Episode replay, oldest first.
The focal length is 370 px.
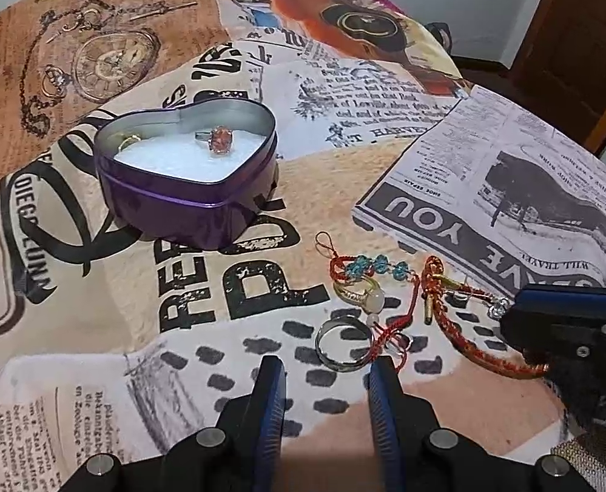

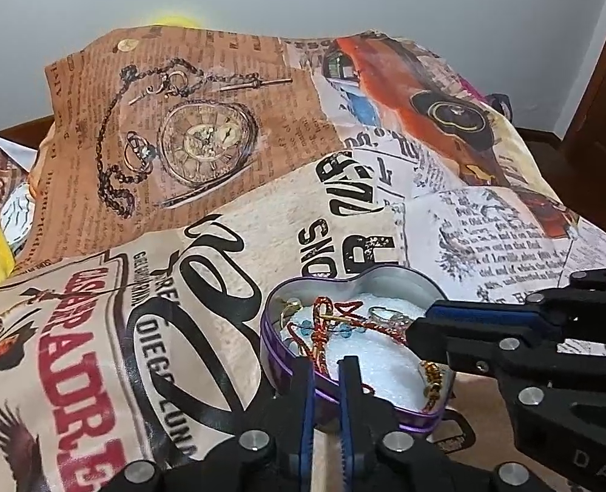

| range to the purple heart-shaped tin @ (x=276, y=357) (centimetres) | 16 |
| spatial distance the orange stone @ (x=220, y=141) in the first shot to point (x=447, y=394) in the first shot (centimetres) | 16 |
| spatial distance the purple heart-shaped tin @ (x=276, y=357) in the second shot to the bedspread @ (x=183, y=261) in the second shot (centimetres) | 11 |
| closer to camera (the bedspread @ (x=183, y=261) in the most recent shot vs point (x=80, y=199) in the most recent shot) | bedspread @ (x=183, y=261) in the most recent shot |
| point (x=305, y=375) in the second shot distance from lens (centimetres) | 11 |
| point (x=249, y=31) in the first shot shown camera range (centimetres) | 40 |
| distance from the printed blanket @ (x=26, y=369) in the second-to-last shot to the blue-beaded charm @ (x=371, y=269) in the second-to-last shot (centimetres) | 16 |
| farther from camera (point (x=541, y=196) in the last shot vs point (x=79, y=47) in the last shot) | point (x=79, y=47) in the last shot |
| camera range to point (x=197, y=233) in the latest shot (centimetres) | 34 |
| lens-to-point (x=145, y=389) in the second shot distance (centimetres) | 18 |
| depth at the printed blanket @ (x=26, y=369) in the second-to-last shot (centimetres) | 12 |
